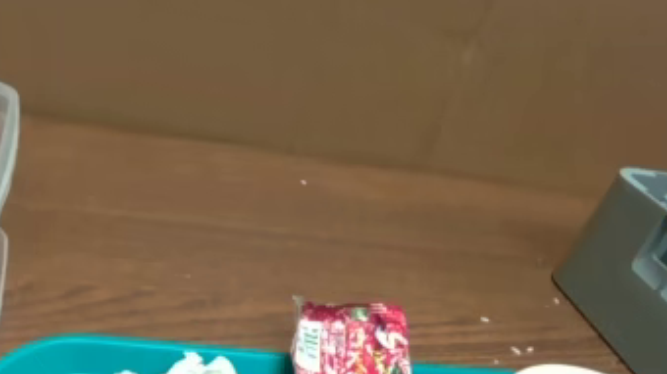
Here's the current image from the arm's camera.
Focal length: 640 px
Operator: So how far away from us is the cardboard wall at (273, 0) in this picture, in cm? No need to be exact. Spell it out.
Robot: Fifty-eight centimetres.
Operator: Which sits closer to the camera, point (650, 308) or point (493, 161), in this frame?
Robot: Point (650, 308).
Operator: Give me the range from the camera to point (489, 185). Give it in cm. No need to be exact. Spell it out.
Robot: Seventy-two centimetres.
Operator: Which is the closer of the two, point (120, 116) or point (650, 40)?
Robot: Point (120, 116).
